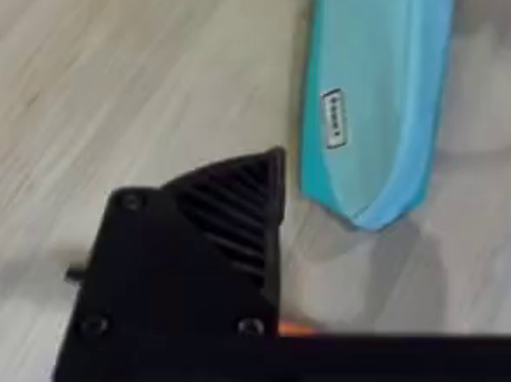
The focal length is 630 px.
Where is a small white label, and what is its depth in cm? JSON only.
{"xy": [332, 99], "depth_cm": 35.5}
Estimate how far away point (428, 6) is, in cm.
32.5
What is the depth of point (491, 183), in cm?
40.2
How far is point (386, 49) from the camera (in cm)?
33.2
